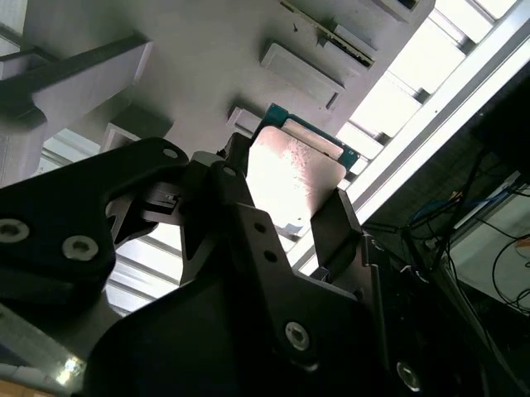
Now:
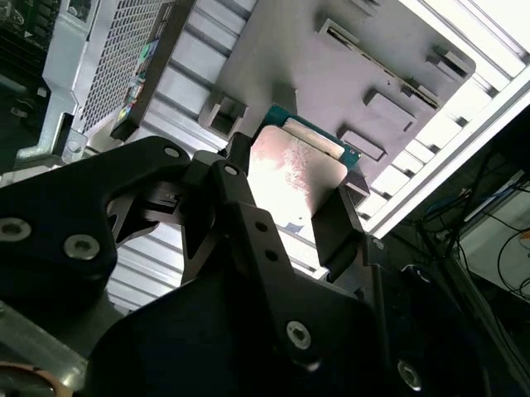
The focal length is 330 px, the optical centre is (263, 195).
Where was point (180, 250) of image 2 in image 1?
hidden
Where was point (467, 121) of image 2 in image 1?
[429, 95]
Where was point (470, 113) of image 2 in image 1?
[433, 82]
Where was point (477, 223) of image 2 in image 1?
[469, 230]
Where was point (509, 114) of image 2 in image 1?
[494, 83]
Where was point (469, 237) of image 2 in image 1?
[460, 246]
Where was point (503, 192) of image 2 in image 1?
[497, 196]
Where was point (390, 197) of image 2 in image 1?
hidden
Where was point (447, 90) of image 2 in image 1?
[393, 40]
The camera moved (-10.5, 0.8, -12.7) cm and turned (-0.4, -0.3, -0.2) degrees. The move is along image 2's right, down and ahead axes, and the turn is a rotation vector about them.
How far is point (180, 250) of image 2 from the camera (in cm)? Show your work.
Same point in image 1: hidden, so can't triangulate
Estimated depth ≈ 48.5 cm
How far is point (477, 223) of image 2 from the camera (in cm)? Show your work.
Same point in image 1: (469, 230)
Lens distortion: small
With the camera's turn undone = (469, 230) rotated by (0.4, 0.3, 0.2) degrees = (471, 229)
Shift in x = 471 - 477 = -6 px, too small to triangulate
Estimated depth ≈ 128.7 cm
